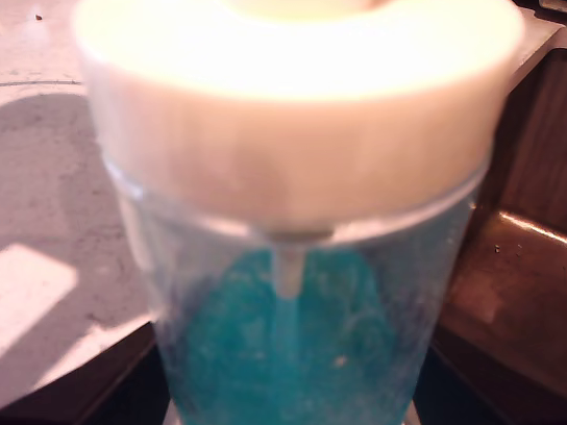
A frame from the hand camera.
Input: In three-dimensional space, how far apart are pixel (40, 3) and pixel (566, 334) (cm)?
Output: ~57.1 cm
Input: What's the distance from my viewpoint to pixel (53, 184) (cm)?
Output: Looks like 22.5 cm.
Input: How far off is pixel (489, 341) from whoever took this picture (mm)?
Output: Estimated at 448 mm.
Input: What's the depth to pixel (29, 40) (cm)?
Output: 36.5 cm, roughly.
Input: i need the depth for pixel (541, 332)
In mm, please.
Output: I'd estimate 448 mm.
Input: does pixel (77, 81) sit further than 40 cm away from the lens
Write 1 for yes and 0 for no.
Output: 0
